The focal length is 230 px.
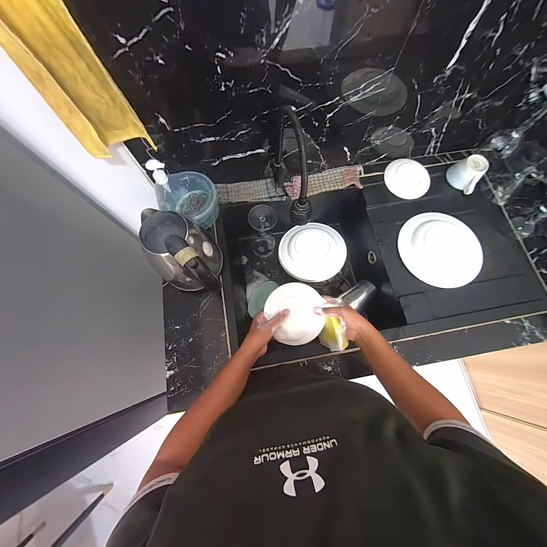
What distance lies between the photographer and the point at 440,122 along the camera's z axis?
2.083 feet

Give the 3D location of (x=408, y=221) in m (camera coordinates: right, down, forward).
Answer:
(0.404, -0.156, 0.688)

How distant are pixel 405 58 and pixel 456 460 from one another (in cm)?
66.1

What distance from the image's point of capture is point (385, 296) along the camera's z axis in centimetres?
66.9

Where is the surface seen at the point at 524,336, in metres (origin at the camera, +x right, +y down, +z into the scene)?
(0.639, 0.160, 0.587)

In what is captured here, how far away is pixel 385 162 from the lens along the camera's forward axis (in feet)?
2.456

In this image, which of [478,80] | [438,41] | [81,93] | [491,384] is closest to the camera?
[81,93]

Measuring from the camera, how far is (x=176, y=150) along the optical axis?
1.970ft

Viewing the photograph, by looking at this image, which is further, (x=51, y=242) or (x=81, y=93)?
(x=51, y=242)

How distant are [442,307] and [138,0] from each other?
846 mm

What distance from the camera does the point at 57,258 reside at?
52.0 cm

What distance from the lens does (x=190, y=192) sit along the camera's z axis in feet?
2.190

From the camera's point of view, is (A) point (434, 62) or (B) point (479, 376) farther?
(B) point (479, 376)

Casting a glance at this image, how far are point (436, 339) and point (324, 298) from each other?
30.9 cm

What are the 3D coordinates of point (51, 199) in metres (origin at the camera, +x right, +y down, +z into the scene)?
(-0.484, -0.162, 0.503)

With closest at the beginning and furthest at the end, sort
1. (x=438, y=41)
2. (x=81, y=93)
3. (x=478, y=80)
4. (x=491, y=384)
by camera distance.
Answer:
(x=81, y=93), (x=438, y=41), (x=478, y=80), (x=491, y=384)

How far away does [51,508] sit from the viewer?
3.780 ft

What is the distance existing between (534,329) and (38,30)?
1.134 metres

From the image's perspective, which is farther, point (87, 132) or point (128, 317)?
point (128, 317)

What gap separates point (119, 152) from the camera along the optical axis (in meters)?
0.543

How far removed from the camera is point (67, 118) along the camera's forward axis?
0.400 m

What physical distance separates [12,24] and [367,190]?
75.9 cm

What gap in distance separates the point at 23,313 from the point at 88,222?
0.815ft
